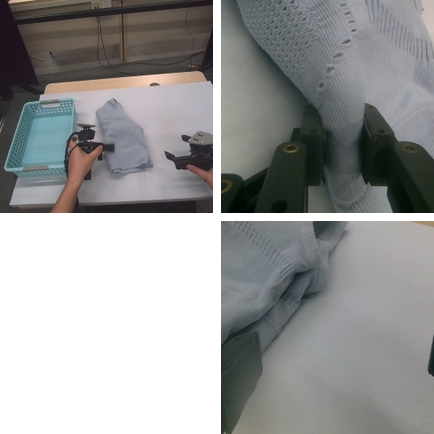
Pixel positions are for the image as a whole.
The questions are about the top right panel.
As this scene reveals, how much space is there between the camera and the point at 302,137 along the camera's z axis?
0.077m

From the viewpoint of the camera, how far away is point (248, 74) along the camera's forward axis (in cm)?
11.9

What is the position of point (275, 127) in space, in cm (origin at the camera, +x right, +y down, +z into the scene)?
(-3.3, 1.3, 12.2)

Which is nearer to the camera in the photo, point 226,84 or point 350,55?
point 350,55

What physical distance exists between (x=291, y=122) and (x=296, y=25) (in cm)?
6.7

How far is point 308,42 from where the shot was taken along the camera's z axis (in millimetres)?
82

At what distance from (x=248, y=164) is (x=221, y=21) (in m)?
0.088

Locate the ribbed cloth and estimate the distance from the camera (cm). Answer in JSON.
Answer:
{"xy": [345, 110], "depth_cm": 8.3}

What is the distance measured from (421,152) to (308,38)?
6.3 cm

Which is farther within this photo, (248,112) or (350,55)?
(248,112)

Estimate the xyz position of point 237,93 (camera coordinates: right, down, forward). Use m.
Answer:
(-0.054, -0.008, 0.113)

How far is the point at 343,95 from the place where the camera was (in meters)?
0.082

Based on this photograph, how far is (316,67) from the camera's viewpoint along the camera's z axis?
0.269ft

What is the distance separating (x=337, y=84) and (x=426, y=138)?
0.137m

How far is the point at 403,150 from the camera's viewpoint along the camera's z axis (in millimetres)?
70

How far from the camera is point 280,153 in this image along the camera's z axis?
6.7cm

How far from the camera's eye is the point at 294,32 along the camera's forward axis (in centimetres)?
8.3

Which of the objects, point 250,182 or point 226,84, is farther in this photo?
point 226,84
